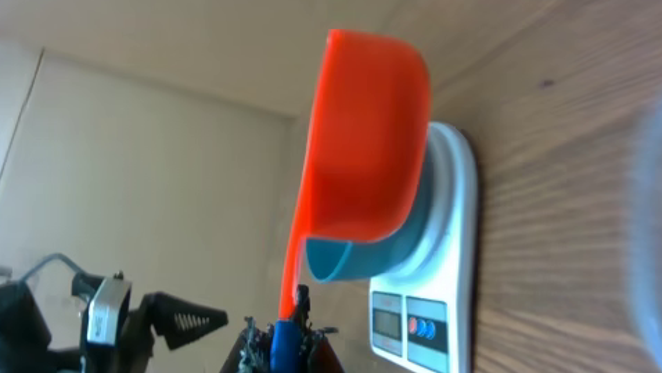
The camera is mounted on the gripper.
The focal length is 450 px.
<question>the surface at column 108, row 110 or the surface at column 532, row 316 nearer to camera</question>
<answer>The surface at column 532, row 316.</answer>
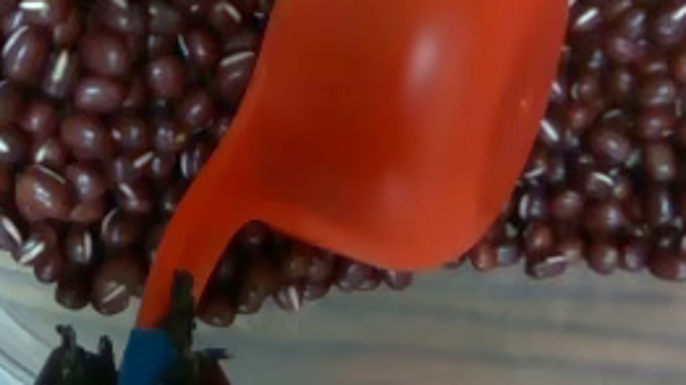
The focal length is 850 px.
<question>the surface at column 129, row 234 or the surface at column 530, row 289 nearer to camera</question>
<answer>The surface at column 129, row 234.</answer>
